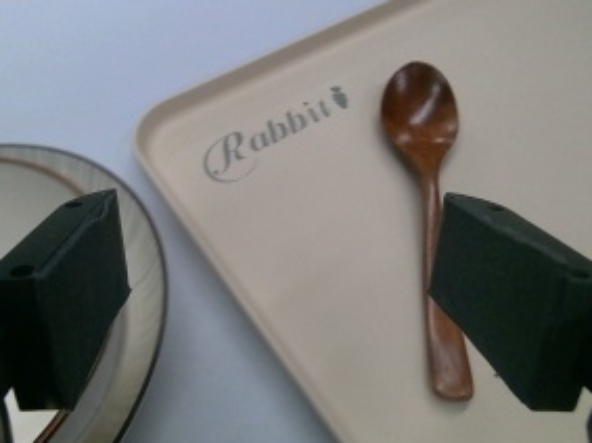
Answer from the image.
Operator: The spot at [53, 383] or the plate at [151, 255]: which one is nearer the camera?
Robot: the spot at [53, 383]
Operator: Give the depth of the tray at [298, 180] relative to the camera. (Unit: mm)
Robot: roughly 241 millimetres
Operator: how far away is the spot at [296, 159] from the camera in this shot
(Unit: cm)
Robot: roughly 25.0 centimetres
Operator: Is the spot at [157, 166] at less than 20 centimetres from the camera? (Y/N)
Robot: N
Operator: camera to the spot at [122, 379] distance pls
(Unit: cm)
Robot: roughly 14.1 centimetres
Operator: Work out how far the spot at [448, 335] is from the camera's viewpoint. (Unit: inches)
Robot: roughly 7.6 inches
